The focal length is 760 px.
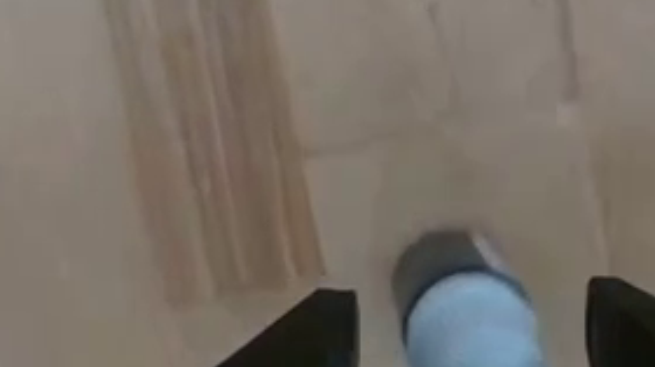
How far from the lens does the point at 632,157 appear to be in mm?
123

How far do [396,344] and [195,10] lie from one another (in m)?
0.065

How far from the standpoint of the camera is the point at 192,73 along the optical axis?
12.2 centimetres

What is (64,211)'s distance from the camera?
0.127m

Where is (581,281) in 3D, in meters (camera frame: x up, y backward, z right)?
(-0.017, -0.127, 0.044)

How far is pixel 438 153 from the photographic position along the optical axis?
12.3 cm

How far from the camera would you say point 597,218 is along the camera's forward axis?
12.5 cm

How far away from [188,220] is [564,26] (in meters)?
0.069

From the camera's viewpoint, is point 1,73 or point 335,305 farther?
point 1,73

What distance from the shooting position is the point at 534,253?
0.126 m

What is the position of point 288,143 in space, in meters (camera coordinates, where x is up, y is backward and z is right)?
(0.007, -0.124, -0.006)

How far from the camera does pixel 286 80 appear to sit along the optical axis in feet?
0.400

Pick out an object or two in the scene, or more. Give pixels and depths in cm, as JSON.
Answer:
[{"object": "small white-capped bottle", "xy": [471, 335], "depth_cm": 8.8}]

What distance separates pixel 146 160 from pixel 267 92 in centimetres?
2.3

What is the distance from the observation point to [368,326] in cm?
12.9

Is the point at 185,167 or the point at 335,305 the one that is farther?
the point at 185,167

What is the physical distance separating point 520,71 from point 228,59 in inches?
1.86
